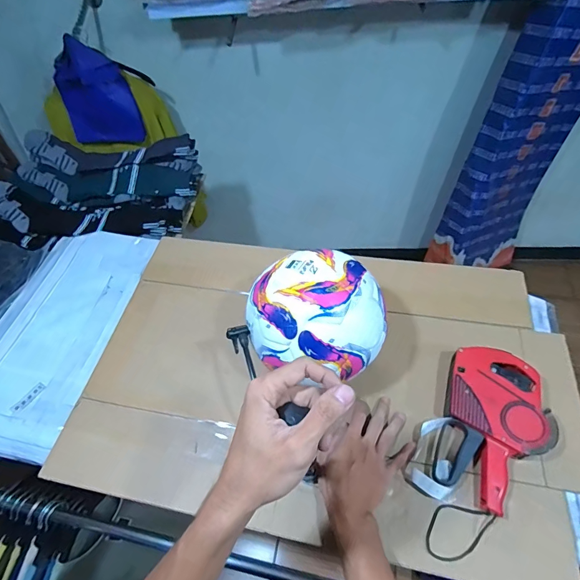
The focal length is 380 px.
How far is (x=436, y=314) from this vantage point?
0.671 meters

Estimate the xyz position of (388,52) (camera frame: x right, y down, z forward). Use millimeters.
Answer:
(374, -906, 1464)

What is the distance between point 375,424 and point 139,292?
516mm

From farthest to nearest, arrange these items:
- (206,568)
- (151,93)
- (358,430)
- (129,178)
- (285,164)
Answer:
(285,164)
(151,93)
(129,178)
(358,430)
(206,568)

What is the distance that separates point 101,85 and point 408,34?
3.632 feet

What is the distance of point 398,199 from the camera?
1.850 metres

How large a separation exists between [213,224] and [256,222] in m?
0.226

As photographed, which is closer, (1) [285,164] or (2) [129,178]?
(2) [129,178]

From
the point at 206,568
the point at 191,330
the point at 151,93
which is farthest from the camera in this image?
the point at 151,93

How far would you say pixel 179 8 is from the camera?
117.4 centimetres

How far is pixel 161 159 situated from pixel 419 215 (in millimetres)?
1275

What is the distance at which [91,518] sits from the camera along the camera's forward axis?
0.758 m

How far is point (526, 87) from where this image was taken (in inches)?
48.61

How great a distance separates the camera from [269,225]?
78.89 inches

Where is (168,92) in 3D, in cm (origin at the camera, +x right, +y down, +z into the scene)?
(-50.0, -80.5, 153.3)

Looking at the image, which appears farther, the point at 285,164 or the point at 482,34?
the point at 285,164

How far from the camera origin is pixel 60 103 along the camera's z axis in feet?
4.346

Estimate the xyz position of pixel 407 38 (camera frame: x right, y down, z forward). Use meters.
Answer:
(0.432, -0.923, 1.414)

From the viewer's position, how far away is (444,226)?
5.345 ft

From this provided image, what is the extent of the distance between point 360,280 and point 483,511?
34.5 centimetres

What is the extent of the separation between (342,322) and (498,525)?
336 mm

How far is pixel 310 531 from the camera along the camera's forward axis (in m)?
0.508
